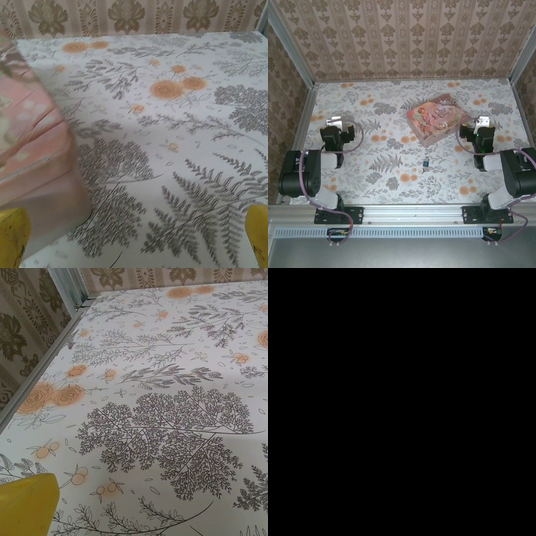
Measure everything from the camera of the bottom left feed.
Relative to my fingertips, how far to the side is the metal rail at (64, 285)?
left: 18.7 centimetres
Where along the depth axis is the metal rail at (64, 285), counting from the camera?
40.7 centimetres
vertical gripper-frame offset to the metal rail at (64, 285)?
up: 9.4 centimetres
